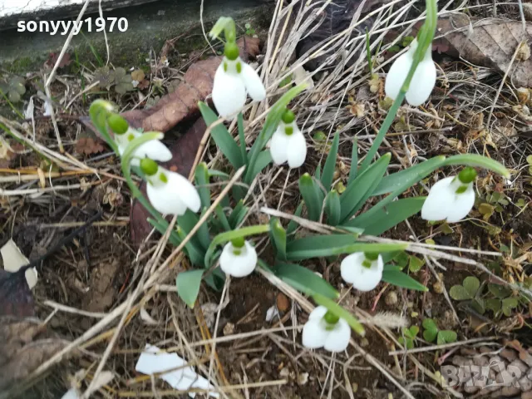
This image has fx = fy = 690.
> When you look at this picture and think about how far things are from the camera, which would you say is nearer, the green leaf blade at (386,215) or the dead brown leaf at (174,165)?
The green leaf blade
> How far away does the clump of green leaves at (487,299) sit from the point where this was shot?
29.2 cm
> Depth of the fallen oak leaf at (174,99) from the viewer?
31.9 cm
